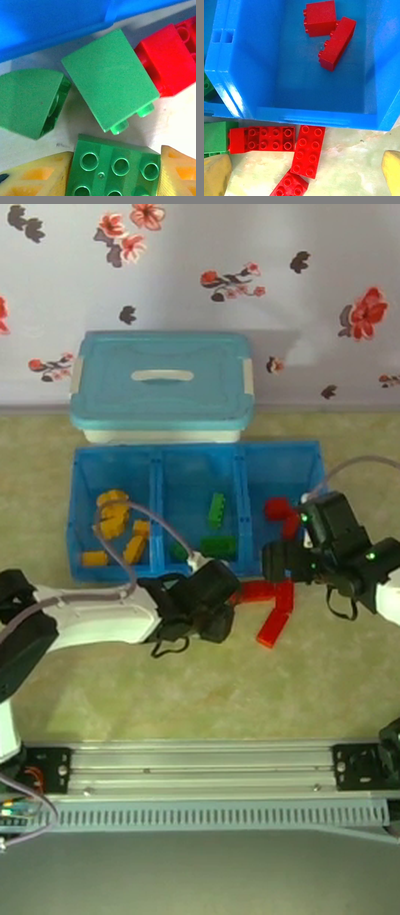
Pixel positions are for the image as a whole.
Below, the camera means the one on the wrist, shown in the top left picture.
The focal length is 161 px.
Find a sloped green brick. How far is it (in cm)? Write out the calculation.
Location: (20, 102)
Edges: (10, 131), (32, 68)
Size in the image = sqrt((32 - 10)^2 + (131 - 68)^2) = 67 px
Physical size ≈ 2.8 cm
Distance from the camera = focal length * physical size / size in the image = 161 * 2.8 / 67 = 6.7 cm
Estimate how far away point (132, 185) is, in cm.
7.9
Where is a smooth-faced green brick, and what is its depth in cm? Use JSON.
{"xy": [110, 81], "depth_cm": 7.3}
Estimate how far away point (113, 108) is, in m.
0.073
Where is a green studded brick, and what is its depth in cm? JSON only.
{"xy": [116, 173], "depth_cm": 7.6}
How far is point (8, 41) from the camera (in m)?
0.065
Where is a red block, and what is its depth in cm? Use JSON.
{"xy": [169, 61], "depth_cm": 7.7}
